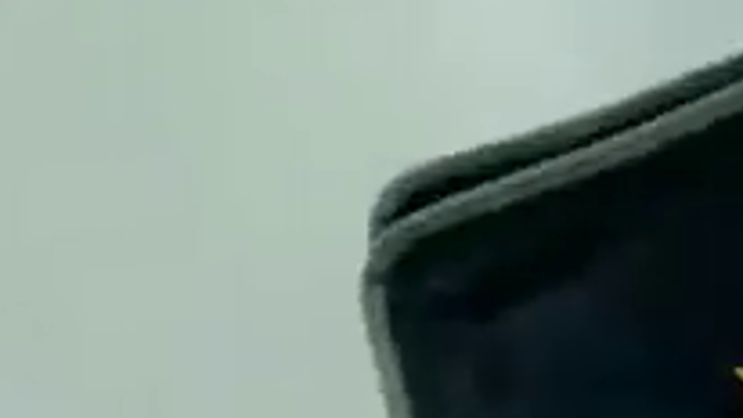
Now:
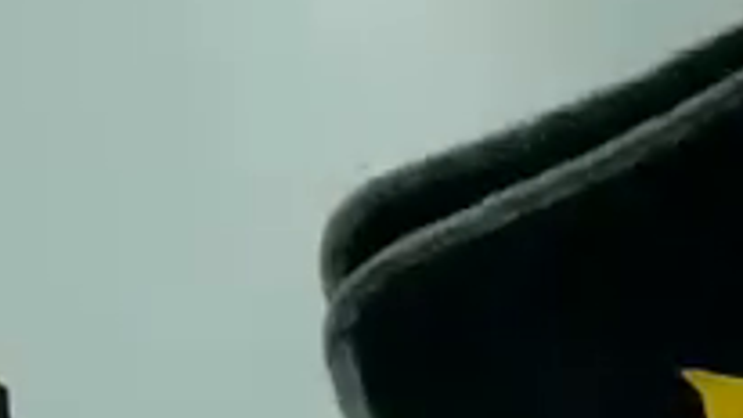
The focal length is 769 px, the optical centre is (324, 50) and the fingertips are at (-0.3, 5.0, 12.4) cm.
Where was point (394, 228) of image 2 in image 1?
[428, 207]
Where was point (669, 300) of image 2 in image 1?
[706, 296]
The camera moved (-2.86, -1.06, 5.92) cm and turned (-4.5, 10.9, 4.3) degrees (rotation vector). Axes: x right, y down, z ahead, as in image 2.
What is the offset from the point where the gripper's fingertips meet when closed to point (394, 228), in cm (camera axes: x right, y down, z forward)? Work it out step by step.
Same point in image 1: (428, 207)
Lens distortion: small
Corrected for the turn = (428, 207) rotated by (4.5, -10.9, -4.3) degrees = (290, 141)
Disparity in x = 290 - 394 = -104 px
Pixels from centre = 290 - 324 = -34 px
Depth = (focal length * move right - pixels from centre * move ahead) / disparity = (769 * (-2.86) - (-34) * 5.92) / (-104) = (-2199.34 - (-201.28)) / (-104) = -1998.06 / (-104) = 19.2 cm
Right of the camera ~ 1.8 cm
Down from the camera ~ 4.6 cm
Offset = (right, down, depth) - fingertips = (1.8, 4.6, 19.2) - (-0.3, 5.0, 12.4) = (2.1, -0.4, 6.8) cm
Between the fingers? no
